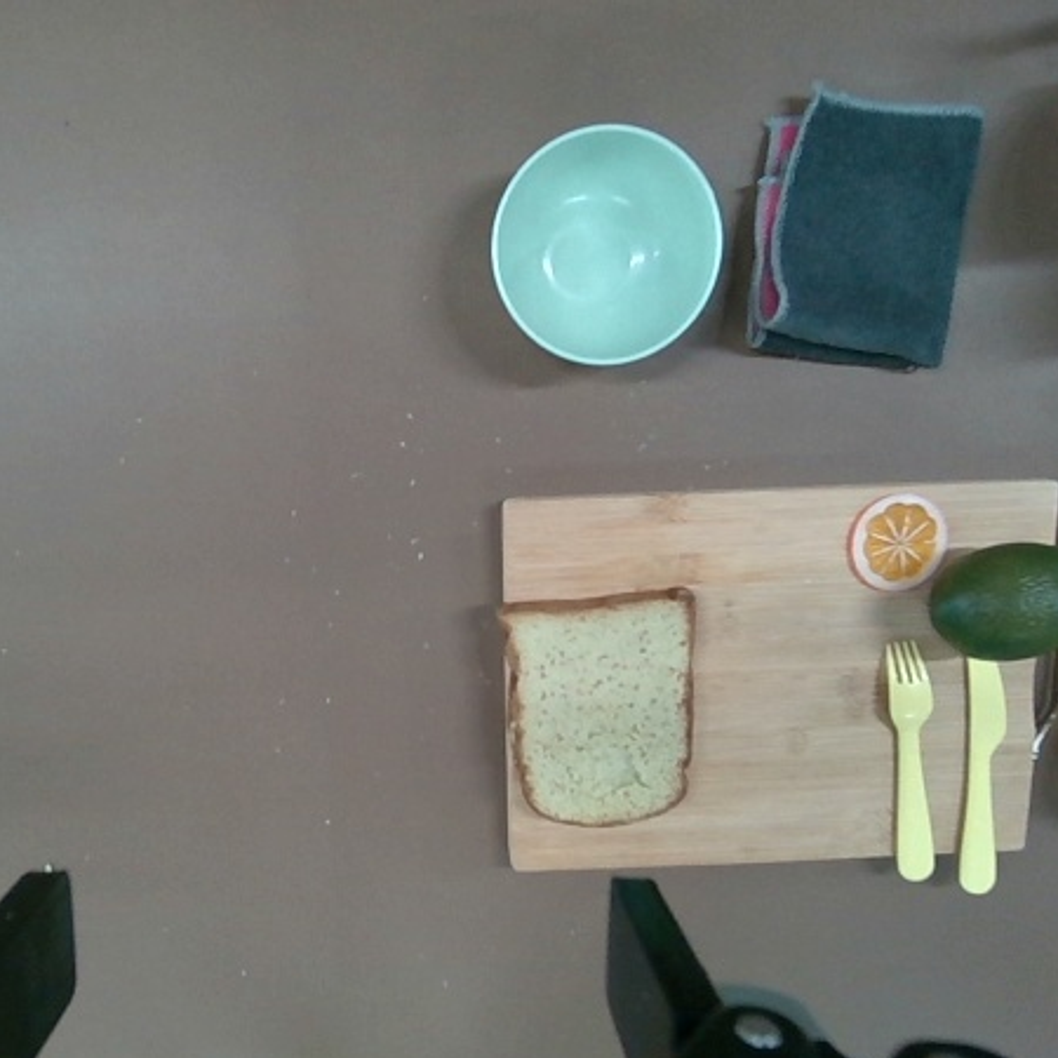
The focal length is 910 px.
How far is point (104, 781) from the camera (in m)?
0.583
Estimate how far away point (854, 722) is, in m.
0.556
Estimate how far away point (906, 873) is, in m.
0.567
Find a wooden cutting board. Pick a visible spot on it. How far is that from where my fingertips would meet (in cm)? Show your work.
Where the fingertips would meet: at (350, 899), depth ≈ 16.4 cm
Wooden cutting board: at (793, 746), depth ≈ 56.0 cm
Forward = object depth - fingertip depth = 56.0 - 16.4 = 39.6 cm
Right of the fingertips ≈ 24.7 cm
Down from the fingertips ≈ 5.0 cm
Total distance = sqrt(forward^2 + right^2 + down^2) = sqrt(39.6^2 + 24.7^2 + 5.0^2) = 46.9 cm
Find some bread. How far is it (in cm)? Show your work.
Pixel: (600, 668)
Edges: (597, 598), (613, 824)
Span in the image = sqrt((613 - 597)^2 + (824 - 598)^2) = 227 px
Physical span ≈ 14.2 cm
Distance from the camera = focal length * physical span / span in the image = 910 * 14.2 / 227 = 56.9 cm
